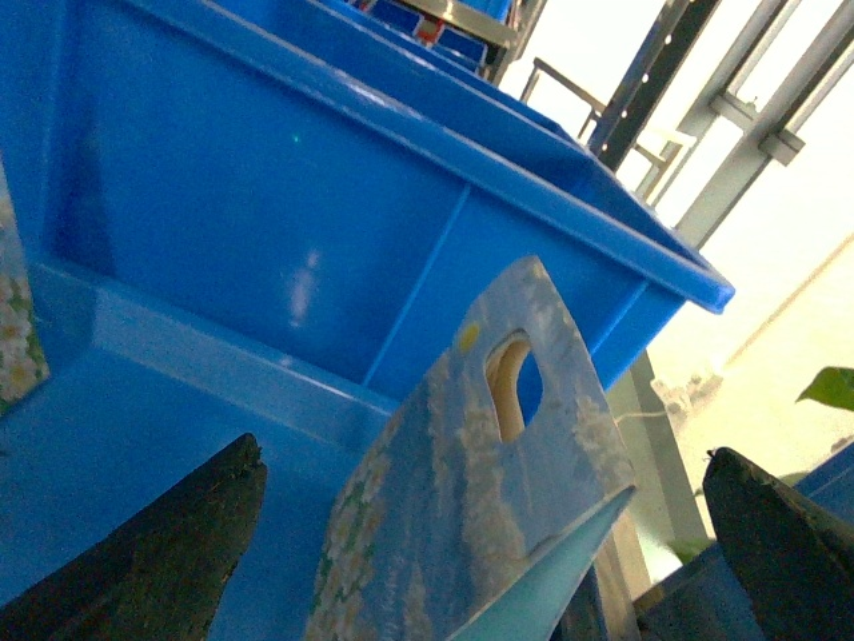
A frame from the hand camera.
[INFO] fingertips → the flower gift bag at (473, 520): 4.6 centimetres
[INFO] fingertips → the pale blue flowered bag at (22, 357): 24.3 centimetres
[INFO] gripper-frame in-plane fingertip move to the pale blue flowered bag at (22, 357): left 19.9 centimetres, down 6.0 centimetres
